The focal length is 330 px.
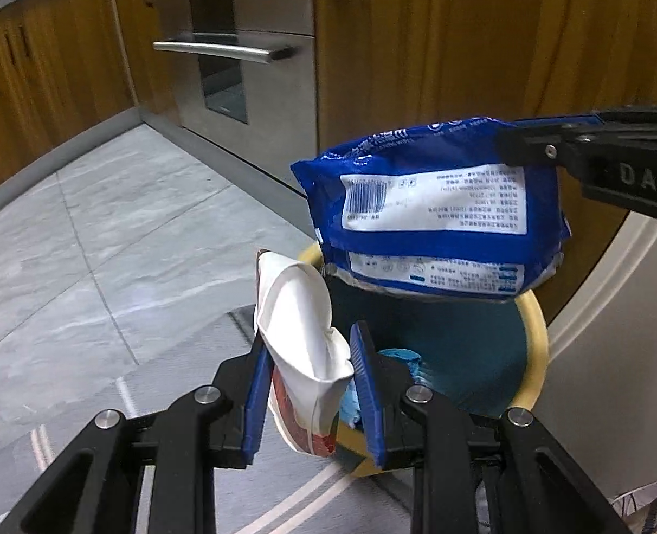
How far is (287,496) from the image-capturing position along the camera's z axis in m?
0.210

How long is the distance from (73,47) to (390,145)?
1338 mm

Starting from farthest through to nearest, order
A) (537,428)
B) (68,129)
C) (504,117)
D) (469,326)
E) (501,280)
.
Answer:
(68,129) > (469,326) > (504,117) > (501,280) > (537,428)

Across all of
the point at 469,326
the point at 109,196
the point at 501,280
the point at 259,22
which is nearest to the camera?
the point at 501,280

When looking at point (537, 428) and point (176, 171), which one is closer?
point (537, 428)

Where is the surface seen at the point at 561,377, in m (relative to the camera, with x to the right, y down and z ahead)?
(0.242, 0.115, 0.268)

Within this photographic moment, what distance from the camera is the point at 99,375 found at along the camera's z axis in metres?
0.487

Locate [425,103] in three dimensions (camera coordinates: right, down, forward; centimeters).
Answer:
(11.6, -18.8, 34.3)

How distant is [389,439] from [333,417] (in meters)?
0.041

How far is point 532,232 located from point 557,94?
0.202 m

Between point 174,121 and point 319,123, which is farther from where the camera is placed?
point 174,121

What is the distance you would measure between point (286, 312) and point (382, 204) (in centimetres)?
10.9

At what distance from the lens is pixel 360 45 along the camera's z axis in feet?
1.142

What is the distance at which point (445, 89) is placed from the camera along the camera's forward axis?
0.314 metres

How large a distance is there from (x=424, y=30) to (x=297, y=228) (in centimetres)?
52.0

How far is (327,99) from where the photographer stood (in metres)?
0.443

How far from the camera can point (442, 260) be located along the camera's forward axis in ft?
0.591

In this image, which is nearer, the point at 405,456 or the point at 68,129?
the point at 405,456

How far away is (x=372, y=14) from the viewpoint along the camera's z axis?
306 mm

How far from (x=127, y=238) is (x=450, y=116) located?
75.9 cm

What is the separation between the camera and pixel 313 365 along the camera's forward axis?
0.097 meters

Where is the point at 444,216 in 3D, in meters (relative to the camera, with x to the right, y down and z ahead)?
(0.063, -0.027, 0.171)

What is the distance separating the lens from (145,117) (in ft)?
3.715
